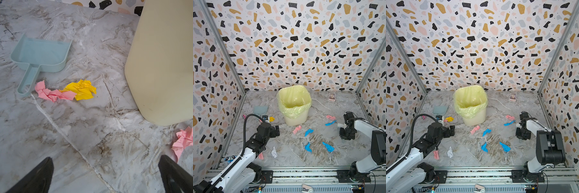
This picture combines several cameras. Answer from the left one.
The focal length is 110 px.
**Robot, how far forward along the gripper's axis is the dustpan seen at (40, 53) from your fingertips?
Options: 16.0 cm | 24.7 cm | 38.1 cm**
24.7 cm

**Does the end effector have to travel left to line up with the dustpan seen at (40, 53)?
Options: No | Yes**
Yes

